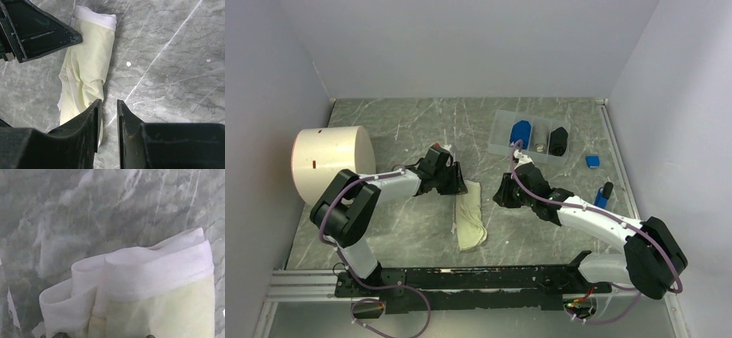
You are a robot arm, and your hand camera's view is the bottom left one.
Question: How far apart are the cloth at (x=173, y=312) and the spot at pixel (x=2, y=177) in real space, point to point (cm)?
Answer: around 8.5 centimetres

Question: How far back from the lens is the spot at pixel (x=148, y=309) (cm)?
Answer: around 13.8 centimetres

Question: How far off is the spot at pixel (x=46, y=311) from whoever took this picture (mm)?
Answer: around 137 millimetres

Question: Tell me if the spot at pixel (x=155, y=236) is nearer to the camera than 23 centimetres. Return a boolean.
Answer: true

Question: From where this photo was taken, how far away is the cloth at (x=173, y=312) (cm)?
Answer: around 14.6 centimetres

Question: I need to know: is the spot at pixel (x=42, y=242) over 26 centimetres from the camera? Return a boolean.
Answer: false

